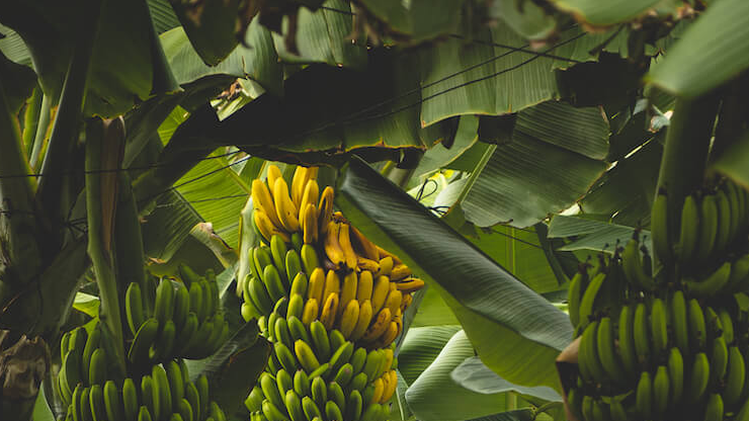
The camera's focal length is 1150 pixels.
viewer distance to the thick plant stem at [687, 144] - 2.2 meters
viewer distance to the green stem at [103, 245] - 2.7 meters
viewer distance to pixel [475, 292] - 2.4 meters
